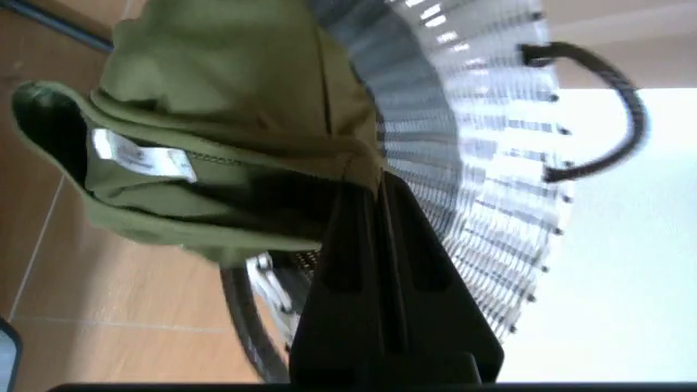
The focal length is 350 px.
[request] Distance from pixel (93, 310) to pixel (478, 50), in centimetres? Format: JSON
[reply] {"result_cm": 63.9}
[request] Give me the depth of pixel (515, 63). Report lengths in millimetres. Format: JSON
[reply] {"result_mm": 319}
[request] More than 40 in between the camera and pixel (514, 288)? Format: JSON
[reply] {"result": false}
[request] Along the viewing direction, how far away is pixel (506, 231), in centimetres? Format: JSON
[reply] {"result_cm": 41.1}
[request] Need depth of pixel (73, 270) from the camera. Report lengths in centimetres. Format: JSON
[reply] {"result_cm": 51.4}
